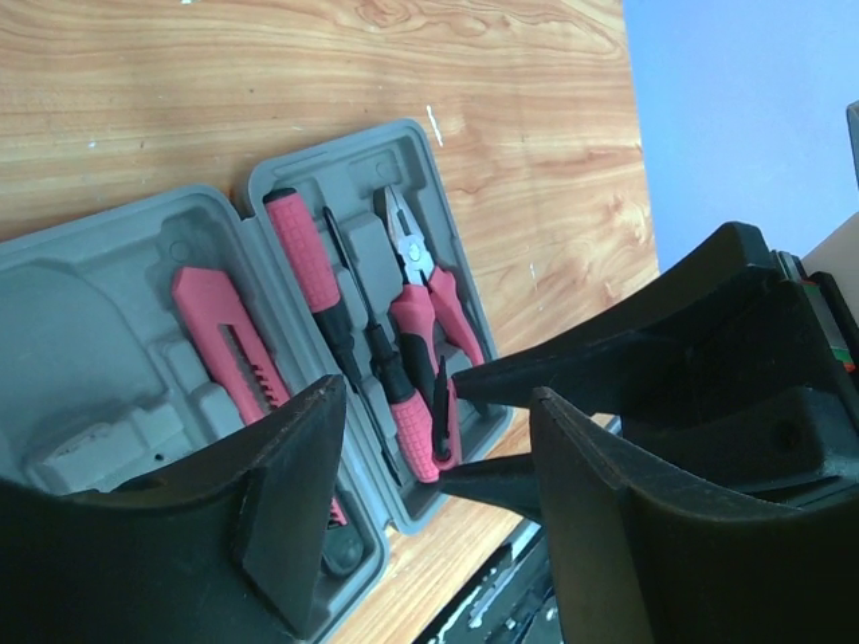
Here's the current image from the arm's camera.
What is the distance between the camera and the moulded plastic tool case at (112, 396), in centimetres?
19.0cm
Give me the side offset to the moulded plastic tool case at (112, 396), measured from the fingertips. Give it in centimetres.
left by 11.9cm
